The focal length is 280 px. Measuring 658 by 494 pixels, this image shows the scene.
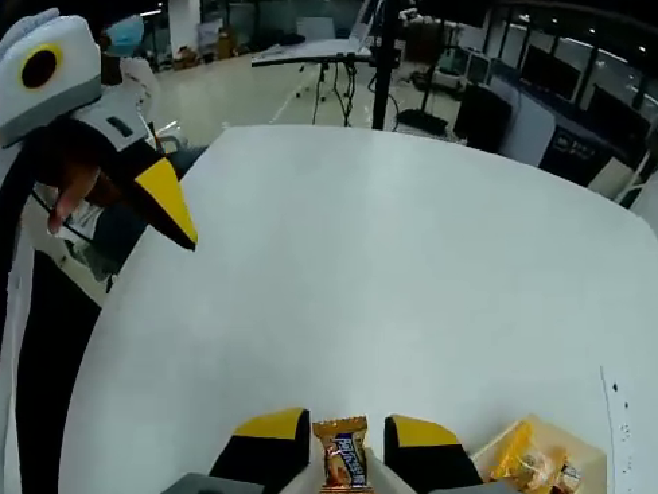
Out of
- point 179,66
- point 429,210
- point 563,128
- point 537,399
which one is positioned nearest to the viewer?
point 537,399

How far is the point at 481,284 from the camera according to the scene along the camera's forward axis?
269mm

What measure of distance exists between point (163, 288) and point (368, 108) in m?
2.82

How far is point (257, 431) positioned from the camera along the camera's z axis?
7.5 cm

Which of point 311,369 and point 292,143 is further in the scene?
point 292,143

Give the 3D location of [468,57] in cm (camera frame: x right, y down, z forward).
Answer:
(202.4, -298.3, 322.3)

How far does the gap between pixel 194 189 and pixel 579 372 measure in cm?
54.1

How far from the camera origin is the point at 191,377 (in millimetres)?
197

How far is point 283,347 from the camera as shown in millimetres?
221

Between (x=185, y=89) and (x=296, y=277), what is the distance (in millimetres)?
4614

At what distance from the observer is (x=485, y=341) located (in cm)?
22.4

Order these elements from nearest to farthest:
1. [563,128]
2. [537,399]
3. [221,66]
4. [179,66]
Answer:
1. [537,399]
2. [563,128]
3. [221,66]
4. [179,66]

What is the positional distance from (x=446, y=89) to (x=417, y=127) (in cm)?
186.0

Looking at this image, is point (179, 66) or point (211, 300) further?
point (179, 66)

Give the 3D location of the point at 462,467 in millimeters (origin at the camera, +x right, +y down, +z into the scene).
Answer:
(36, 59, 54)

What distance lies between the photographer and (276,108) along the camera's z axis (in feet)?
8.62

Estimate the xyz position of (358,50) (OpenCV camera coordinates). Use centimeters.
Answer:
(5.9, -45.4, 53.4)

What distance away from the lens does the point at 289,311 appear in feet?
0.80

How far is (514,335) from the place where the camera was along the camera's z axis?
0.744 ft

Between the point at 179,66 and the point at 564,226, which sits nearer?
the point at 564,226

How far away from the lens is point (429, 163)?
0.44m

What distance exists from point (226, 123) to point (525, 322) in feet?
9.17

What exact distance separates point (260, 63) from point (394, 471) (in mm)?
703
